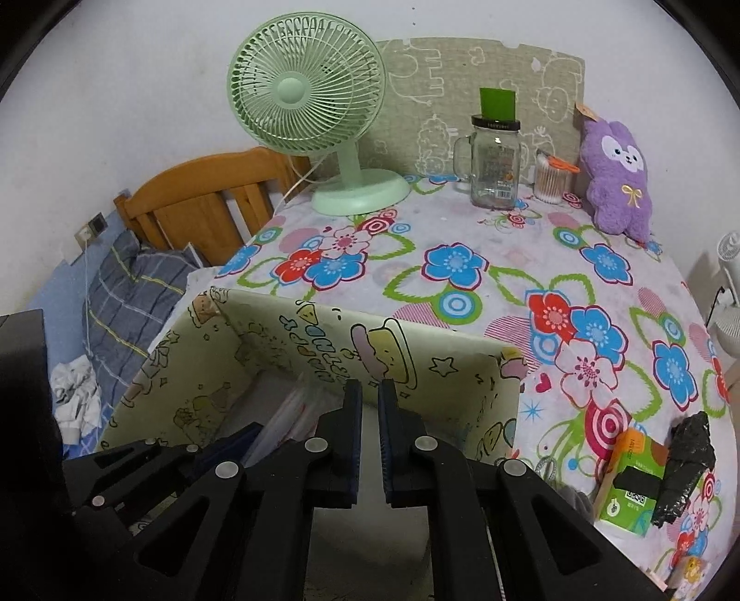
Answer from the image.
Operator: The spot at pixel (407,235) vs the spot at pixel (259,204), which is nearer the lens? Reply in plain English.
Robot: I'd say the spot at pixel (407,235).
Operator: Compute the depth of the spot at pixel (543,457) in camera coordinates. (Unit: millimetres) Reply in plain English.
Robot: Estimated at 155 millimeters.
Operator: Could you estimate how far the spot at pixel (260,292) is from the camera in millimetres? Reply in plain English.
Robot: Estimated at 330 millimeters.
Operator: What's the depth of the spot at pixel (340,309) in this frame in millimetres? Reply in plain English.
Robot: Maybe 140 millimeters.
